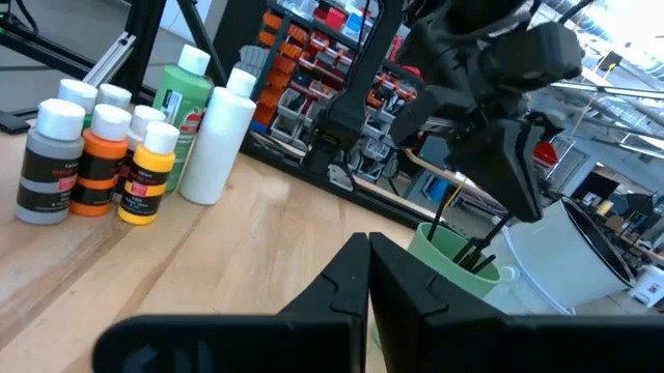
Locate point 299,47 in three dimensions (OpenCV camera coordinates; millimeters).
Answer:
(-227, -941, 2239)

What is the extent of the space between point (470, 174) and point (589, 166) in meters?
5.58

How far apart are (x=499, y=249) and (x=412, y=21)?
276 mm

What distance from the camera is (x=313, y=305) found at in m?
0.06

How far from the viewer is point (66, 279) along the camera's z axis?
242 mm

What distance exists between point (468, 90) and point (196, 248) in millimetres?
292

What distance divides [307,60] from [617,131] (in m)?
4.65

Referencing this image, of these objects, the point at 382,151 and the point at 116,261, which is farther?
the point at 382,151

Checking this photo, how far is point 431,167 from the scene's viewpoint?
2.17 metres

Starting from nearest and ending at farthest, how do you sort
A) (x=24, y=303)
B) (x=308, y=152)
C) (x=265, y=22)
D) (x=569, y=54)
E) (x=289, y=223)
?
(x=24, y=303), (x=569, y=54), (x=289, y=223), (x=308, y=152), (x=265, y=22)

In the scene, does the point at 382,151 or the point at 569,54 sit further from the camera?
the point at 382,151

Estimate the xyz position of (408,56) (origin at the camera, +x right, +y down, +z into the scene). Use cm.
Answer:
(7.7, -13.6, 34.6)

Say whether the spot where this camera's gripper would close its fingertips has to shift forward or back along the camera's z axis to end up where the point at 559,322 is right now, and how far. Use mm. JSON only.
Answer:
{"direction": "back", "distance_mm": 74}

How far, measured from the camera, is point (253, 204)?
469 millimetres

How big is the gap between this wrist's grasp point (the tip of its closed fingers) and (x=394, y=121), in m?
0.17

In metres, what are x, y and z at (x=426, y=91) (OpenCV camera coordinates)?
(0.065, -0.067, 0.234)

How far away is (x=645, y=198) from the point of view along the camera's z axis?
4549 millimetres

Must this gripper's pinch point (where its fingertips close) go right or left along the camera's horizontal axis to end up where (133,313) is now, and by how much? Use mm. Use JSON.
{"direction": "left", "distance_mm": 156}

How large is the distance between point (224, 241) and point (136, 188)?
0.342 feet

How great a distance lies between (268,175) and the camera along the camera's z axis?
58.2 centimetres

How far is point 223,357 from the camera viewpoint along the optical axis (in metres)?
0.04

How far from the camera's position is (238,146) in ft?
1.30

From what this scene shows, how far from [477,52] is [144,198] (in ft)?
1.07

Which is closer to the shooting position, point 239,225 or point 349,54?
point 239,225

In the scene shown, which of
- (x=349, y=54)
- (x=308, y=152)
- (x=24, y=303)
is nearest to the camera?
(x=24, y=303)

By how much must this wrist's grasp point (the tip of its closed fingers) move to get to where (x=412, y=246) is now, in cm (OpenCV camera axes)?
(6.4, 3.6, 20.9)

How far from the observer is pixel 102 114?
274 millimetres
